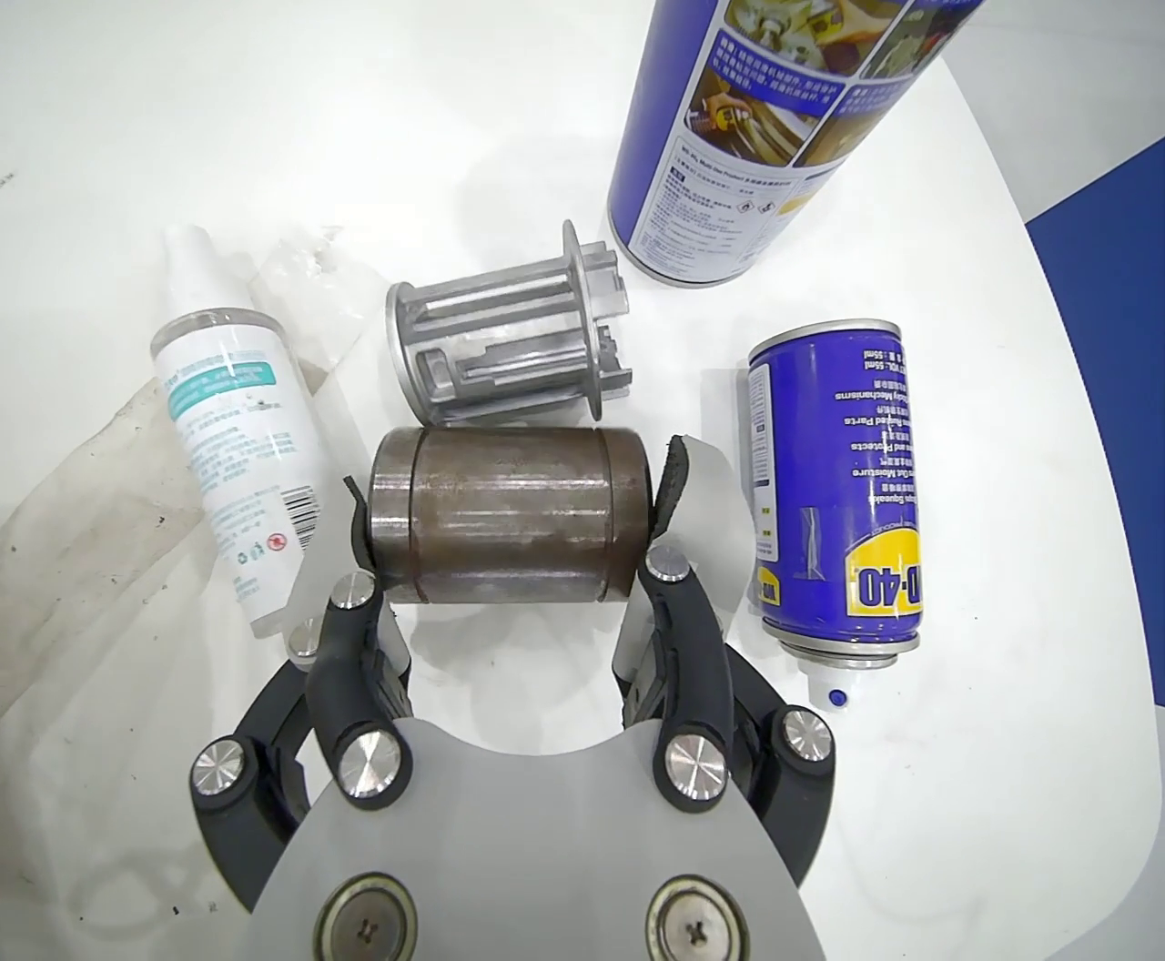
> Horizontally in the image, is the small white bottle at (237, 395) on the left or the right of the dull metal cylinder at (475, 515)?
left
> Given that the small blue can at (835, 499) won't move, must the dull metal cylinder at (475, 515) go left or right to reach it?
right
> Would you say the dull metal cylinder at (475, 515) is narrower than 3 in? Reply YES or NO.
YES.
